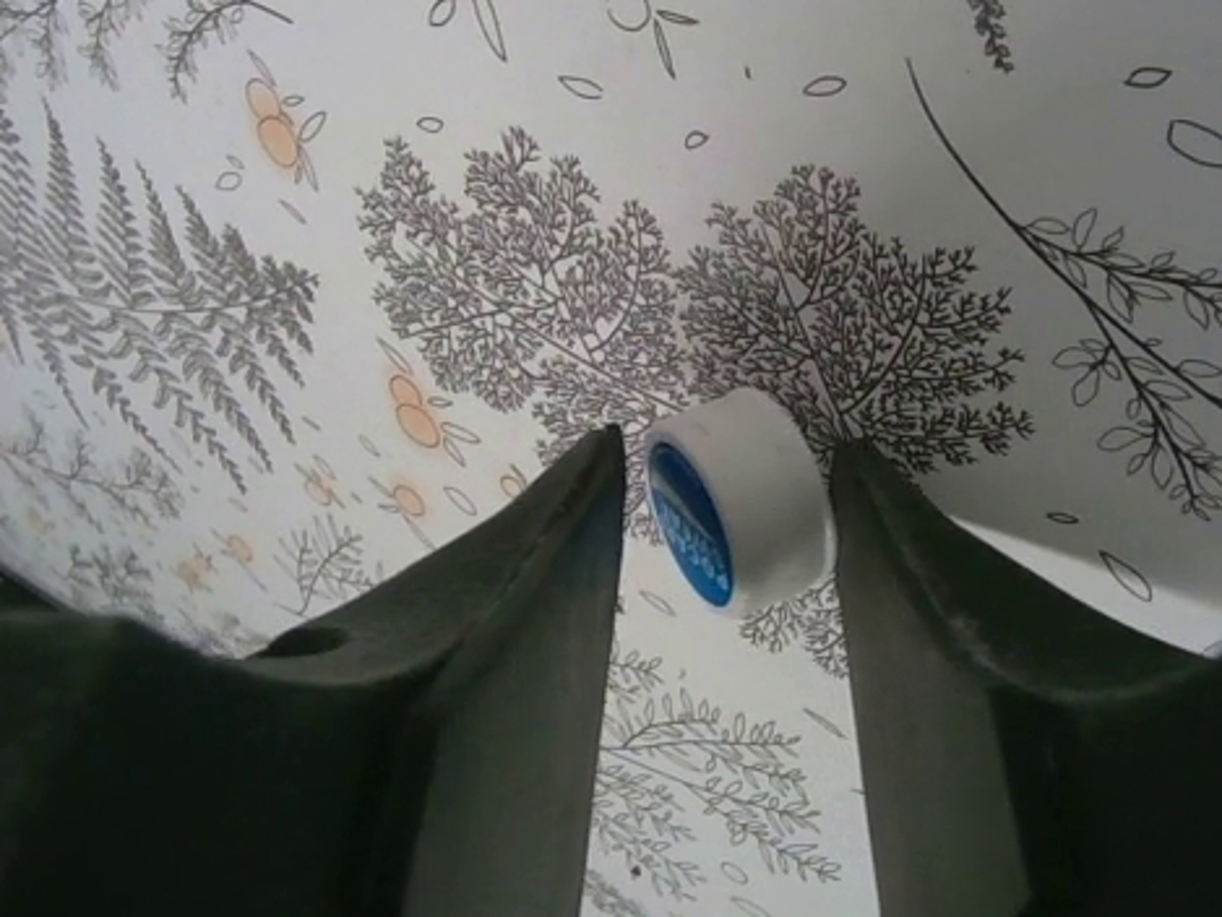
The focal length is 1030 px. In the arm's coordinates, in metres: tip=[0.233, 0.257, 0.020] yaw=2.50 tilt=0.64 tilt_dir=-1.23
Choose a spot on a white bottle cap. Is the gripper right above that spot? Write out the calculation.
White bottle cap: at (741, 496)
Spot straight below the gripper: (727, 455)
Offset right in the picture ≈ 0.008 m
Offset up in the picture ≈ 0.003 m
Picture right, in the arm's axes = (cos(yaw), sin(yaw)) = (cos(2.50), sin(2.50)) = (-0.801, 0.598)
Picture up, in the arm's axes = (-sin(yaw), cos(yaw)) = (-0.598, -0.801)
Move = offset right * picture right + offset up * picture up = 0.008 * (-0.801, 0.598) + 0.003 * (-0.598, -0.801) = (-0.008, 0.002) m
New position = tip + move = (0.233, 0.257) + (-0.008, 0.002) = (0.225, 0.259) m
Distance to move = sqrt((-0.008)^2 + 0.002^2) = 0.008 m
Lined up (within 0.02 m)? 0.008 < 0.02, so yes
